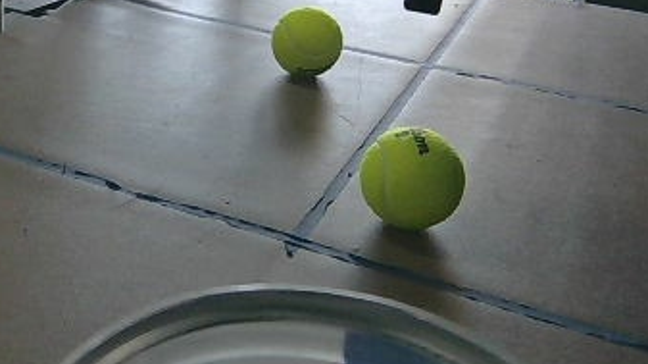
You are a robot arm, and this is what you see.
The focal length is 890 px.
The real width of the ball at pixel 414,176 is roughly 2.6 inches.
